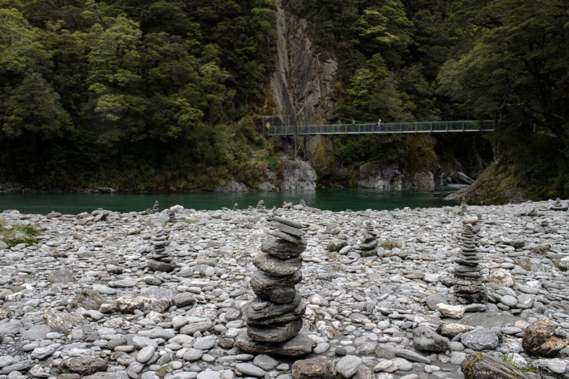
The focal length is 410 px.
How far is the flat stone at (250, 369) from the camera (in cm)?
348.2
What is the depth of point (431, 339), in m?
3.822
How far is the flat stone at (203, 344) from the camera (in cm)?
392.6
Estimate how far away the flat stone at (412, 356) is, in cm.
370.1
